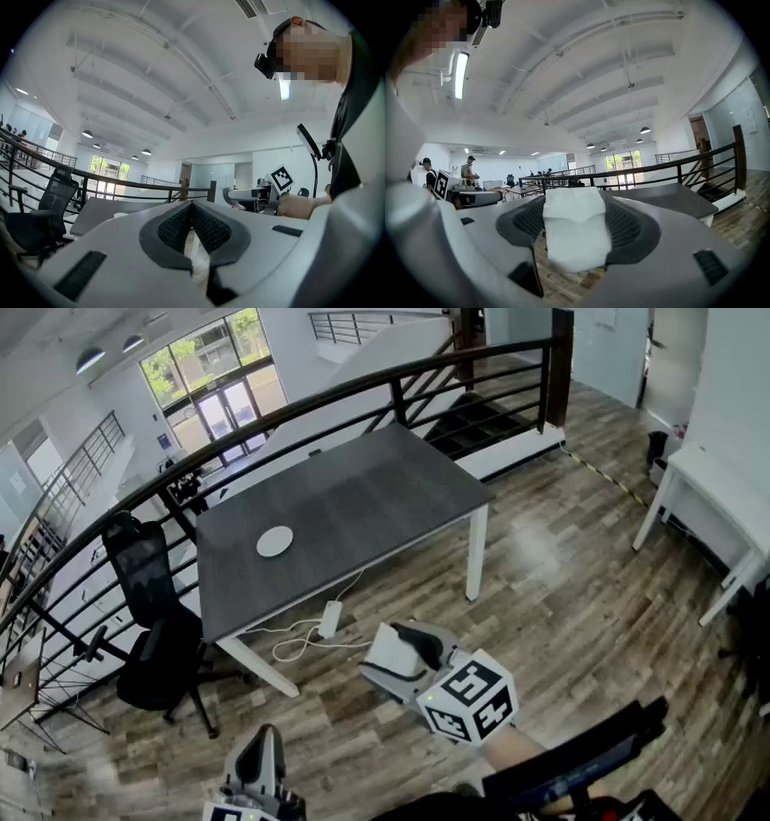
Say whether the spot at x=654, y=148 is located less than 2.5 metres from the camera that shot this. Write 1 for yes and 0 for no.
0
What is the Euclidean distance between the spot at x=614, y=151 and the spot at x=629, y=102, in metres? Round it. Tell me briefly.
Estimated: 4.1 metres.
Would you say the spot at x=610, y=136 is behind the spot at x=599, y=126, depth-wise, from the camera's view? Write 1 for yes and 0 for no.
1
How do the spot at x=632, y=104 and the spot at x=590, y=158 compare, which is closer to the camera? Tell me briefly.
The spot at x=632, y=104 is nearer.
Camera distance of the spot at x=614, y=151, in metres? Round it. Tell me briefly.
About 7.0 metres from the camera.
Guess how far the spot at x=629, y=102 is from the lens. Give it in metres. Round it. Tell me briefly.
It's roughly 3.7 metres from the lens.
